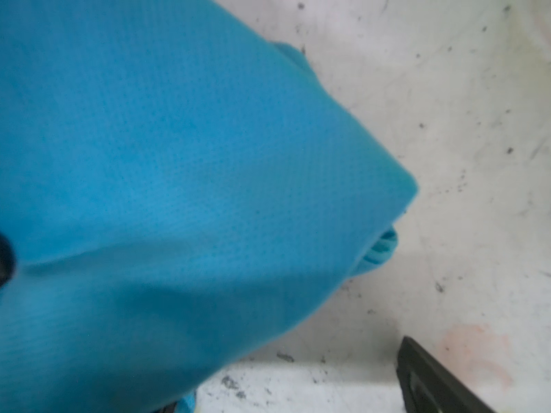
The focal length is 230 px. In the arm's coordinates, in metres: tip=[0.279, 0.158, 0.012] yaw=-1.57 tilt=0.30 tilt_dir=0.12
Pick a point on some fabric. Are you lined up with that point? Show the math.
Fabric: at (168, 154)
Spot straight below the gripper: (287, 344)
Offset right in the image ≈ -0.039 m
Offset up in the image ≈ 0.072 m
Image right, in the arm's axes = (cos(yaw), sin(yaw)) = (cos(-1.57), sin(-1.57)) = (0.001, -1.000)
Image up, in the arm's axes = (-sin(yaw), cos(yaw)) = (1.000, 0.001)
Move = offset right × image right + offset up × image up = -0.039 × (0.001, -1.000) + 0.072 × (1.000, 0.001) = (0.072, 0.039) m
Target = tip + move = (0.279, 0.158) + (0.072, 0.039) = (0.351, 0.197) m
Distance to move = √(0.072² + 0.039²) = 0.082 m
Lined up (within 0.02 m)? 0.082 ≥ 0.02, so no
